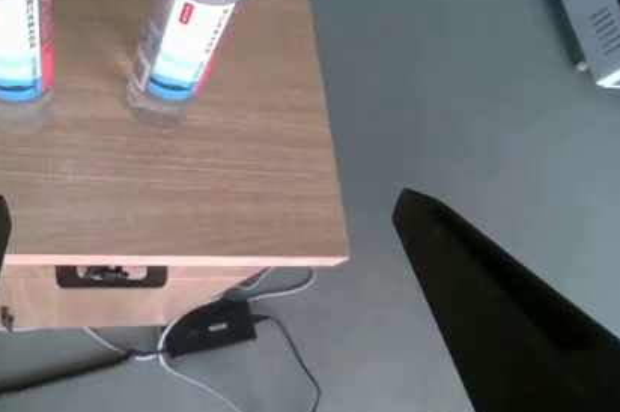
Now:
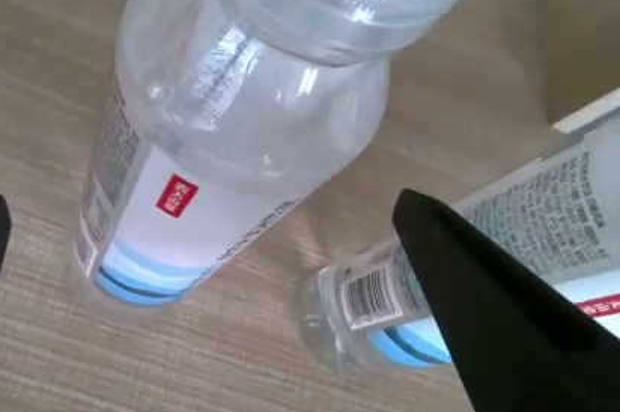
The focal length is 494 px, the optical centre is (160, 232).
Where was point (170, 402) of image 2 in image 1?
[63, 165]
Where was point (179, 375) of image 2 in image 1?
[64, 151]
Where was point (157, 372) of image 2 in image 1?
[51, 152]
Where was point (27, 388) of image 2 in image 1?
out of view
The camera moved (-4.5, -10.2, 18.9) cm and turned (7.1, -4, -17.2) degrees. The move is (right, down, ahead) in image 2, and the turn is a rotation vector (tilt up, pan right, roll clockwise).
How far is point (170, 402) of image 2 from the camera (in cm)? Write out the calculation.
In image 1: (63, 165)
Lens distortion: small
Without the rotation = (63, 165) rotated by (-7.1, 4, 17.2) degrees = (113, 206)
Shift in y = 206 - 402 = -196 px
Pixels from centre = 206 - 232 = -26 px
Depth = (focal length * move down - pixels from centre * move ahead) / shift = (494 * (-10.2) - (-26) * 18.9) / (-196) = (-5038.8 - (-491.4)) / (-196) = -4547.4 / (-196) = 23.2 cm
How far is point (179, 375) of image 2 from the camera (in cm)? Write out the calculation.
In image 1: (64, 151)
Lens distortion: small
Without the rotation = (64, 151) rotated by (-7.1, 4, 17.2) degrees = (119, 194)
Shift in y = 194 - 375 = -181 px
Pixels from centre = 194 - 232 = -38 px
Depth = (focal length * move down - pixels from centre * move ahead) / shift = (494 * (-10.2) - (-38) * 18.9) / (-181) = (-5038.8 - (-718.2)) / (-181) = -4320.6 / (-181) = 23.9 cm
